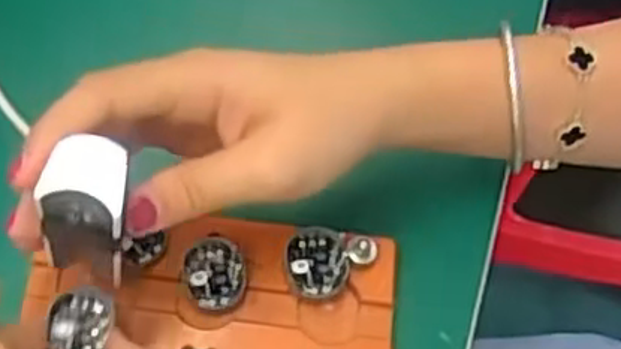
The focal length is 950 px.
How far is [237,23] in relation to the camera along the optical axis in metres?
0.574

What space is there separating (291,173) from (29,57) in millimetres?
294

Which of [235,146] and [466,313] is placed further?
[466,313]

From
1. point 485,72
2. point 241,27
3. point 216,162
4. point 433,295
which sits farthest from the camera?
point 241,27

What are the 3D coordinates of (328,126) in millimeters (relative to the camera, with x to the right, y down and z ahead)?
(6, -16, 328)

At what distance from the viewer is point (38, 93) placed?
1.833ft

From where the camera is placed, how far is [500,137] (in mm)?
372

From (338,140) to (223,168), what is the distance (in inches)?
1.60

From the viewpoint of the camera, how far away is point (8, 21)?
556mm

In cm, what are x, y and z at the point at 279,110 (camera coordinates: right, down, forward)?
(-1.1, -2.2, 32.3)

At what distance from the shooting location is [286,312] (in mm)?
388

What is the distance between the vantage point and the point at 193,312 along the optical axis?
383 mm

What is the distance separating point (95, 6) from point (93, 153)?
11.58 inches

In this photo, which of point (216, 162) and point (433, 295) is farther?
point (433, 295)

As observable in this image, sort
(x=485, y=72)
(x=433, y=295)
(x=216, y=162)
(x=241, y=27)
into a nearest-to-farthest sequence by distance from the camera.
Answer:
(x=216, y=162)
(x=485, y=72)
(x=433, y=295)
(x=241, y=27)

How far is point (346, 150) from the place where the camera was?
0.331 meters

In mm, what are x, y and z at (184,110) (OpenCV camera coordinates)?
(-42, -22, 316)

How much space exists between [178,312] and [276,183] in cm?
9.0

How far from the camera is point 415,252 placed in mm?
410

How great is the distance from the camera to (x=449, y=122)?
0.358 m

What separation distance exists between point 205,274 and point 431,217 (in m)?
0.101

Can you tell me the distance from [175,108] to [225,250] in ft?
0.288
